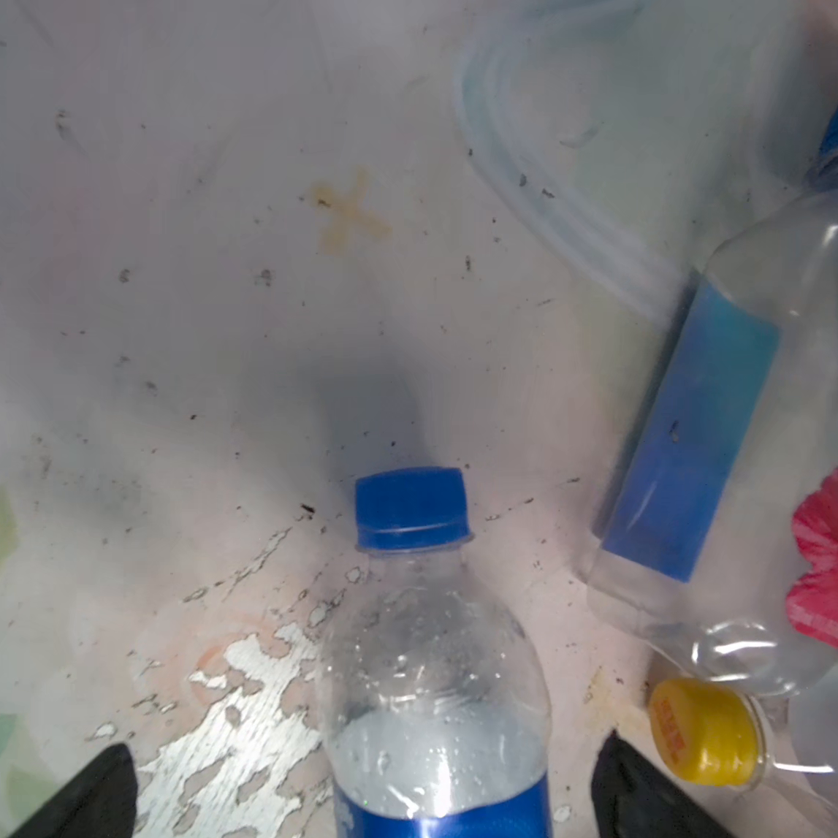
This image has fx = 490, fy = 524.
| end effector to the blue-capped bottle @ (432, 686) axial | 0.9 inches |
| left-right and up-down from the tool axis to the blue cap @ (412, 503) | 0.6 inches right, then 1.0 inches up |
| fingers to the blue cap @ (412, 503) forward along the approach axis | 1.9 inches |
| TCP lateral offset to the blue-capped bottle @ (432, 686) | 0.7 inches right |
